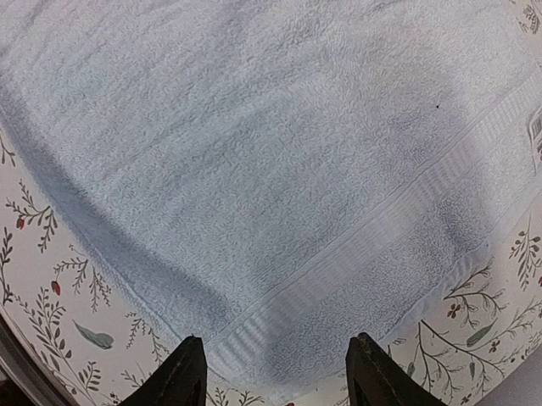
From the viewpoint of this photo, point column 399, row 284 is 15 centimetres away.
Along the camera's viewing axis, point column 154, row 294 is 14 centimetres out.
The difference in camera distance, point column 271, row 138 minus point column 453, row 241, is -2 centimetres.
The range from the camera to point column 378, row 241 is 15 centimetres.
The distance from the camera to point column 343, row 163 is 14 centimetres.
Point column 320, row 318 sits 15 centimetres from the camera.
